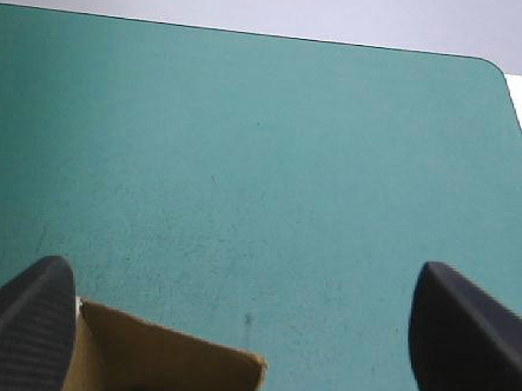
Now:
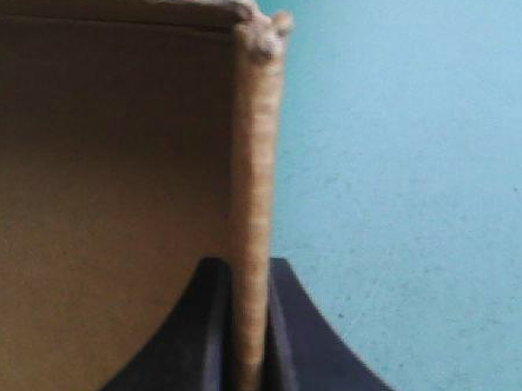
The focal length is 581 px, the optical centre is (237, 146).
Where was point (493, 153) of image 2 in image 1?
[214, 160]
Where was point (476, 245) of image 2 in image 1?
[205, 213]
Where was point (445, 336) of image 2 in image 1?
[190, 260]
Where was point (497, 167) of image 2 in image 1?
[216, 168]
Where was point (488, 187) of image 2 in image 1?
[211, 180]
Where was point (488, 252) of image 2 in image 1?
[211, 215]
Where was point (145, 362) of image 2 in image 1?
on the gripper
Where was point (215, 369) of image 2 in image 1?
on the gripper
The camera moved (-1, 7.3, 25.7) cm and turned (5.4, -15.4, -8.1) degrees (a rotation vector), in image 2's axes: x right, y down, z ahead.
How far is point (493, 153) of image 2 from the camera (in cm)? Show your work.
Same point in image 1: (214, 160)
Lens distortion: small
Corrected for the turn = (214, 160) rotated by (-5.4, 15.4, 8.1) degrees = (367, 224)
Parallax in x = 367 - 493 = -126 px
Pixels from centre = 367 - 237 = 130 px
Depth = (focal length * move right - pixels from centre * move ahead) / parallax = (581 * (-1) - 130 * 25.7) / (-126) = (-581 - 3341) / (-126) = -3922 / (-126) = 31.1 cm
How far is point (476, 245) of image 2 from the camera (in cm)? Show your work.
Same point in image 1: (205, 213)
Lens distortion: small
Corrected for the turn = (205, 213) rotated by (-5.4, 15.4, 8.1) degrees = (350, 277)
Parallax in x = 350 - 476 = -126 px
Pixels from centre = 350 - 237 = 113 px
Depth = (focal length * move right - pixels from centre * move ahead) / parallax = (581 * (-1) - 113 * 25.7) / (-126) = (-581 - 2904.1) / (-126) = -3485.1 / (-126) = 27.7 cm
